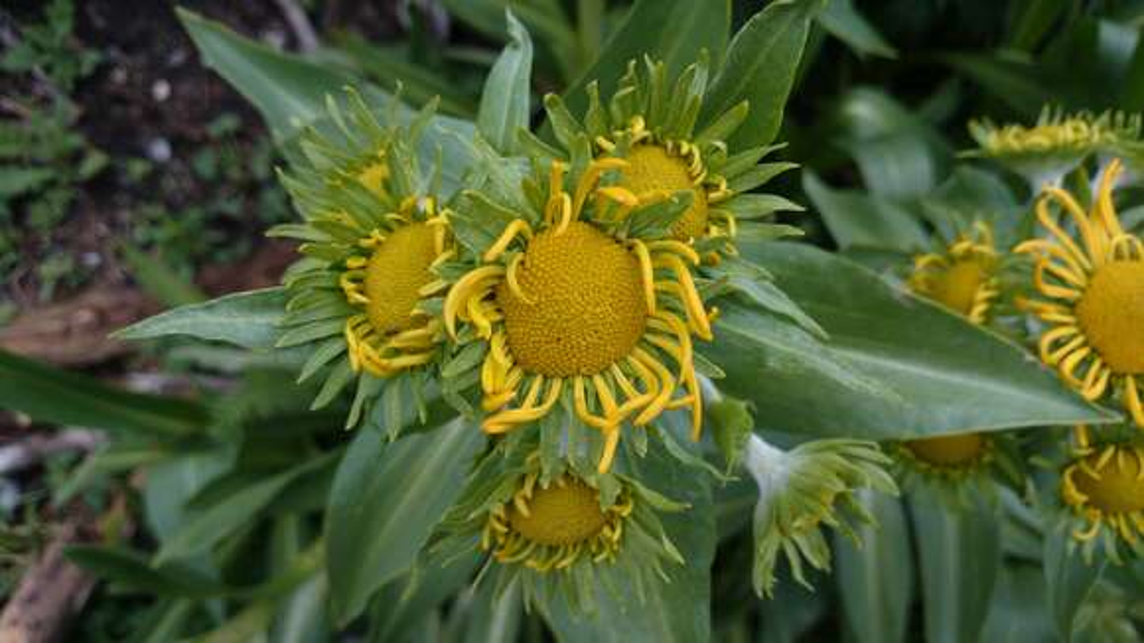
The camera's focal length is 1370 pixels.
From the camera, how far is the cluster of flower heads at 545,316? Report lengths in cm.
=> About 21.4 cm.
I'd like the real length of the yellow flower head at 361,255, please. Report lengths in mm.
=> It measures roughly 54 mm.
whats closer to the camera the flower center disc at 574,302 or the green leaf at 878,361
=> It looks like the flower center disc is nearer.
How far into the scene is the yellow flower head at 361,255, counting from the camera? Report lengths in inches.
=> About 9.1 in.
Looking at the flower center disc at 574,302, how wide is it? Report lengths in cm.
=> About 2.4 cm.
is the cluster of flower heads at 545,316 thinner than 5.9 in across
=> yes
